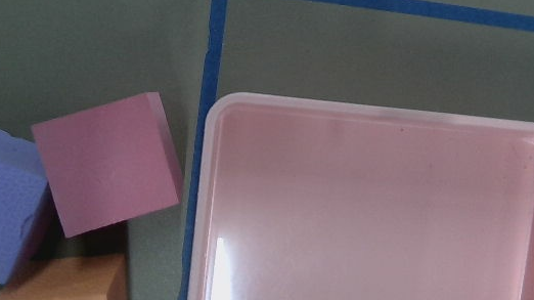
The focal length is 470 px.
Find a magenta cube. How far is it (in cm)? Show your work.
Position in the image: (108, 155)
Edges: (94, 107), (127, 218)
Apparent size = sqrt((127 - 94)^2 + (218 - 107)^2) = 116 px
Physical size ≈ 5.9 cm
Distance = focal length * physical size / apparent size = 470 * 5.9 / 116 = 23.9 cm
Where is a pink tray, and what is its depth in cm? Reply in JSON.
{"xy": [372, 237], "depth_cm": 31.4}
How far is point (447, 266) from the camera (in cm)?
32.1
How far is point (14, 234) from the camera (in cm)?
23.9
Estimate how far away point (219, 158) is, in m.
0.301
